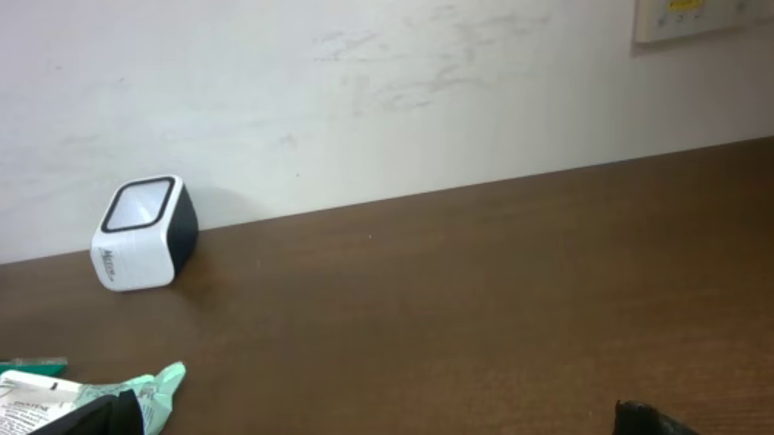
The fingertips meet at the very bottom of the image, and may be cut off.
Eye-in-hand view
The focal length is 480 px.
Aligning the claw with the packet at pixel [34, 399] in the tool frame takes 24cm left and 16cm down.
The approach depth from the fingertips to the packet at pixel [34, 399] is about 19cm.
